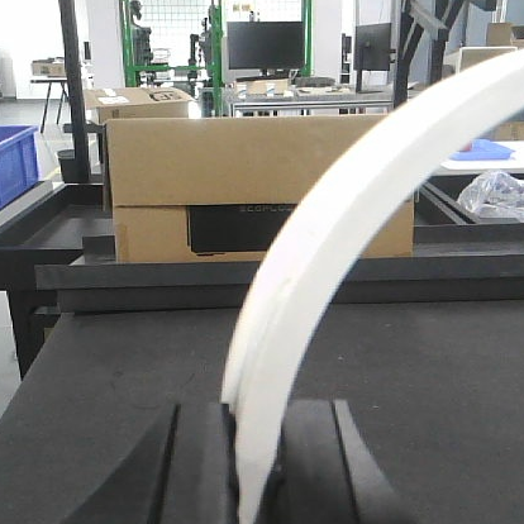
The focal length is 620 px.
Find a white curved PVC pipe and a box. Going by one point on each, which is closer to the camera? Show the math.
White curved PVC pipe: at (325, 234), depth ≈ 8.8 cm
Box: at (204, 190), depth ≈ 92.5 cm
Comparison: 8.8 < 92.5
Closer: white curved PVC pipe
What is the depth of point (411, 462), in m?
0.62
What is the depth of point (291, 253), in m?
0.09
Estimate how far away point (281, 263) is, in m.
0.10
